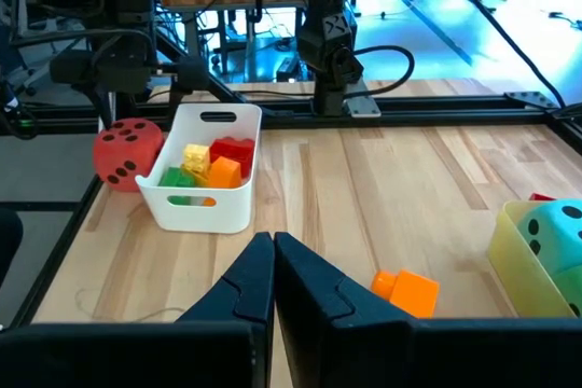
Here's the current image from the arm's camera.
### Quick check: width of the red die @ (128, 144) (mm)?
About 84 millimetres.

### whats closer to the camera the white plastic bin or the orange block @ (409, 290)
The orange block.

